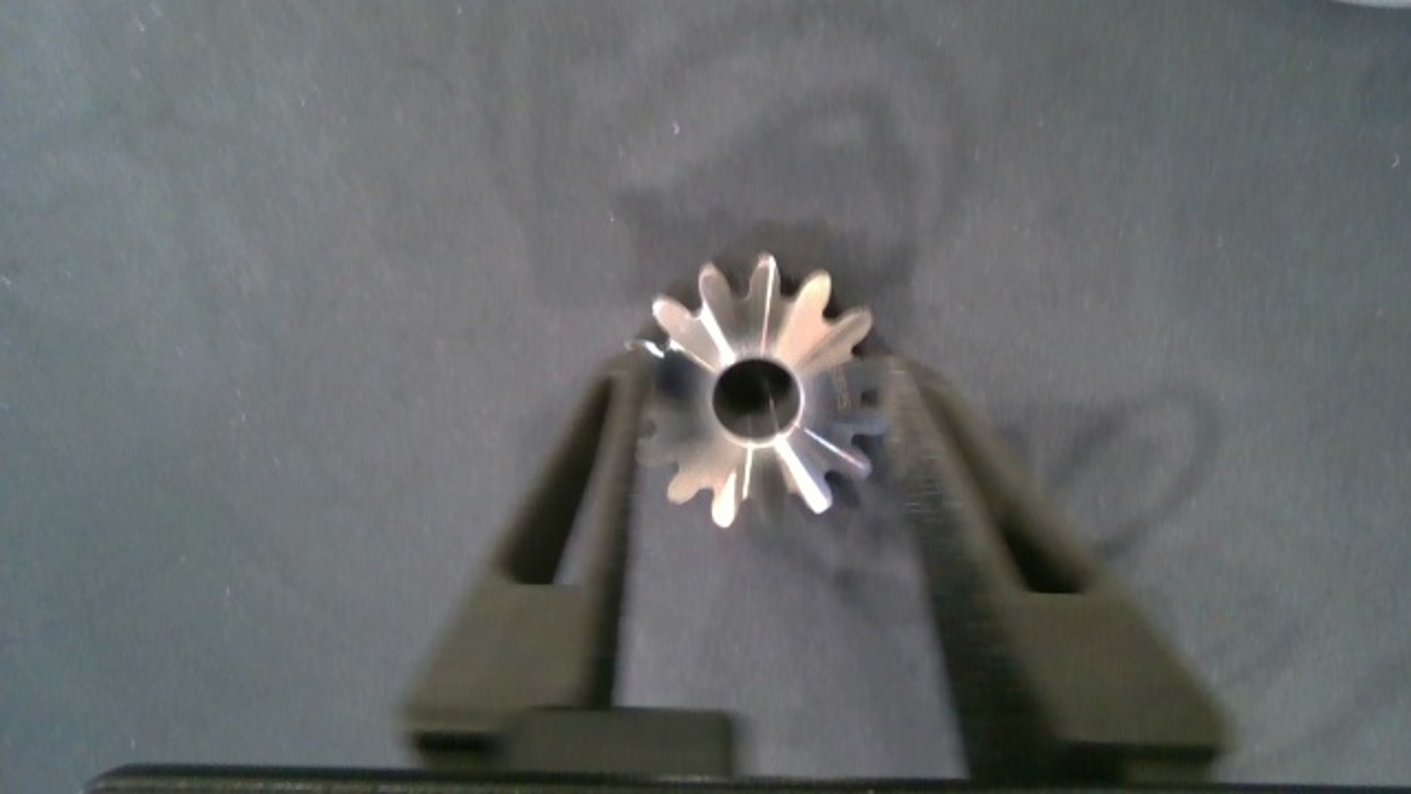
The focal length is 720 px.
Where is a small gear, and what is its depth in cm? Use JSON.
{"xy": [757, 415], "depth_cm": 14.1}
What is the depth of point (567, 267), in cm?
15.7
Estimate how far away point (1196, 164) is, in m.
0.149
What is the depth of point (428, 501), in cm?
17.2
